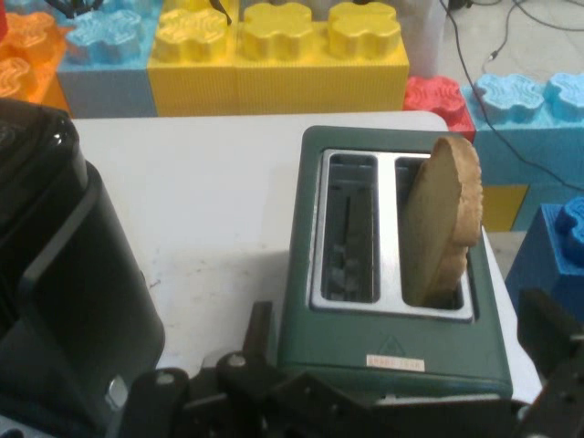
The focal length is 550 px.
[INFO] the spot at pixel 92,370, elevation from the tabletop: 8.6 centimeters.
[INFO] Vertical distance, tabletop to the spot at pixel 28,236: 20.0 centimeters.
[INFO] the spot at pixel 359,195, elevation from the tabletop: 11.9 centimeters.
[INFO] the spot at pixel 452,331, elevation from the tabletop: 15.8 centimeters.
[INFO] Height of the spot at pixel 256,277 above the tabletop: 0.0 centimeters.
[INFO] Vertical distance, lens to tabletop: 42.4 centimeters.
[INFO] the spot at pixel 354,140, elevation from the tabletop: 15.8 centimeters.
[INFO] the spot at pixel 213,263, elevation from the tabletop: 0.0 centimeters.
